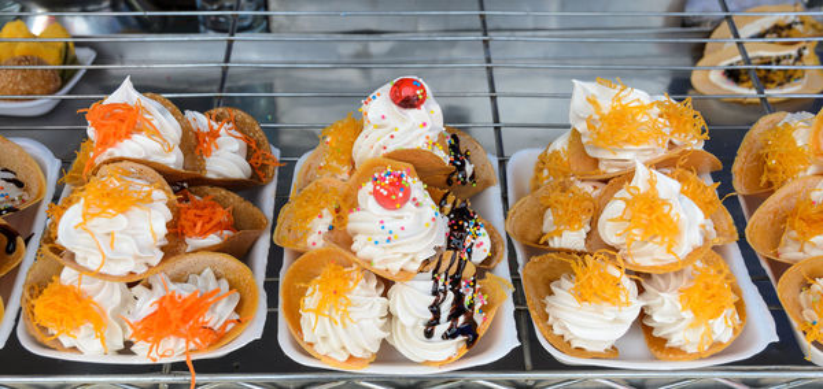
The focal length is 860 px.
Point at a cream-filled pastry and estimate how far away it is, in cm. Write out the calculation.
Location: (344, 312)
Endpoints: (339, 265), (349, 358)
Span in pixels = sqrt((349 - 339)^2 + (358 - 265)^2) = 94 px
Physical span: about 5.0 cm
Distance from the camera = focal length * physical span / span in pixels = 860 * 5.0 / 94 = 45.7 cm
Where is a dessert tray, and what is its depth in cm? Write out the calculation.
Location: (634, 334)
Endpoints: (510, 203), (755, 354)
Span in pixels = sqrt((755 - 510)^2 + (354 - 203)^2) = 288 px
Physical span: about 15.9 cm
Distance from the camera = focal length * physical span / span in pixels = 860 * 15.9 / 288 = 47.5 cm
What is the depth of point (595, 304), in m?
0.46
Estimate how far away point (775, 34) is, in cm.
67.4
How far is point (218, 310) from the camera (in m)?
0.46
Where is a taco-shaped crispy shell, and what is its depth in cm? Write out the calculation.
Location: (664, 160)
Endpoints: (569, 160), (722, 163)
Span in pixels = sqrt((722 - 569)^2 + (163 - 160)^2) = 153 px
Physical span: about 9.1 cm
Distance from the camera = focal length * physical span / span in pixels = 860 * 9.1 / 153 = 51.2 cm
